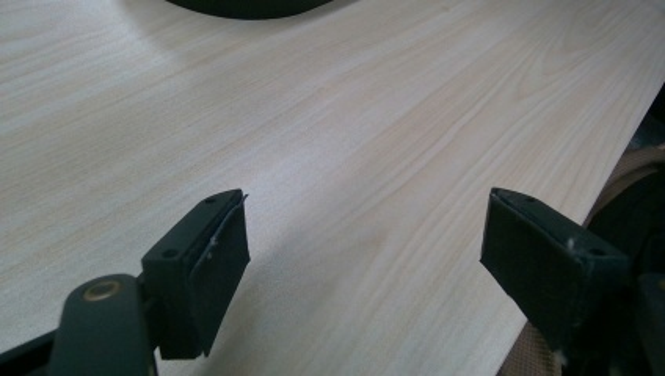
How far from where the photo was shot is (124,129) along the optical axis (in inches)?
5.63

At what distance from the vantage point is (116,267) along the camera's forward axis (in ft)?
0.40

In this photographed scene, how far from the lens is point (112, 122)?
143 mm

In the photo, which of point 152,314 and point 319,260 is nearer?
point 152,314

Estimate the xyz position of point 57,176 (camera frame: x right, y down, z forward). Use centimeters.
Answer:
(-10.5, -0.5, 12.9)

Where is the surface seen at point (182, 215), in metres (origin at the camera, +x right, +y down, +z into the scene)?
(-0.059, 0.011, 0.134)

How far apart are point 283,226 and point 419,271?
0.06 meters

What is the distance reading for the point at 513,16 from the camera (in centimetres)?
25.6

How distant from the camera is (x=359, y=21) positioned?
210 mm

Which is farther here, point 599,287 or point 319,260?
point 319,260

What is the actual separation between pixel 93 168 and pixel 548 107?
0.828 ft

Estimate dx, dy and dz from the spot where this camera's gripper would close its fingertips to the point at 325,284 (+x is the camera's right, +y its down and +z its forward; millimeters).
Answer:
(-12, 31, 23)

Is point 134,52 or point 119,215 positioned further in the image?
point 134,52

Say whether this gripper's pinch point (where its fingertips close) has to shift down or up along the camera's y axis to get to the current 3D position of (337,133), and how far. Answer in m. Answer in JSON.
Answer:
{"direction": "up", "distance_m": 0.034}

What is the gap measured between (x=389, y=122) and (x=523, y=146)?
83mm

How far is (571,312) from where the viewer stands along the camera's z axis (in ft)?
0.22

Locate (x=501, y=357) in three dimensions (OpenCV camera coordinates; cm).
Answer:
(7.0, 7.0, 14.0)

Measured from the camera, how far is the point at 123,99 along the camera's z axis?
0.15 meters

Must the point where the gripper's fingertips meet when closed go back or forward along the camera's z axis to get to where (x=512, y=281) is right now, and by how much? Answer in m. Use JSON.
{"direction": "back", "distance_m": 0.028}

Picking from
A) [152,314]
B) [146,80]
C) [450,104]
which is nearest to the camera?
[152,314]

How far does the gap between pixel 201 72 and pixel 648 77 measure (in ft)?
1.08

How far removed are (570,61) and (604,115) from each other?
4.8 centimetres

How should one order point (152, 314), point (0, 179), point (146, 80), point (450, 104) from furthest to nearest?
point (450, 104)
point (146, 80)
point (0, 179)
point (152, 314)

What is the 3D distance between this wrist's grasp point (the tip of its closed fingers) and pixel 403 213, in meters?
0.05

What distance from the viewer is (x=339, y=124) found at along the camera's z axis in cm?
17.2

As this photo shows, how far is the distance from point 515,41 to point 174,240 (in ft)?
0.87

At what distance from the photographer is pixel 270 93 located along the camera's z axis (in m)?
0.17
